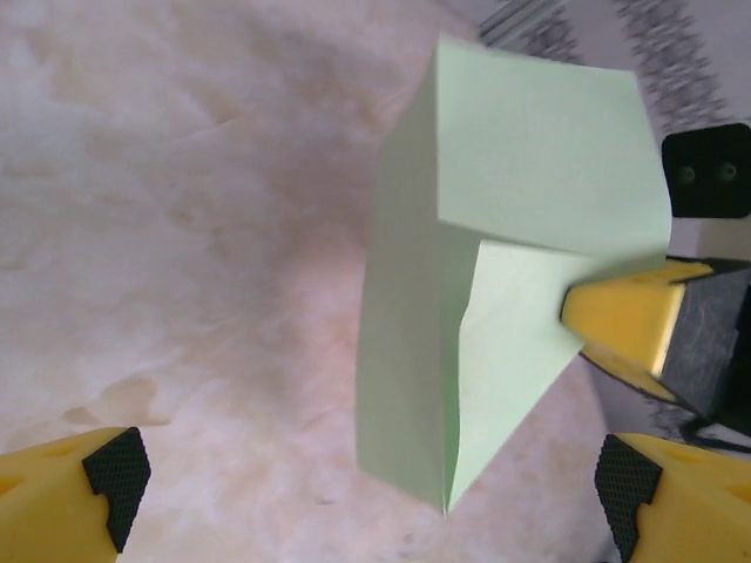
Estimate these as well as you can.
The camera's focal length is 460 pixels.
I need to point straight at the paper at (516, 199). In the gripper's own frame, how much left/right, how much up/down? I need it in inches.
right 2.3 in, then up 0.9 in

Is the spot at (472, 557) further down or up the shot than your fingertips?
down

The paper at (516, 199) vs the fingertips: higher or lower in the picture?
higher

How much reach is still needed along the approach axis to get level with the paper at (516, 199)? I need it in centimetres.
11.0 cm

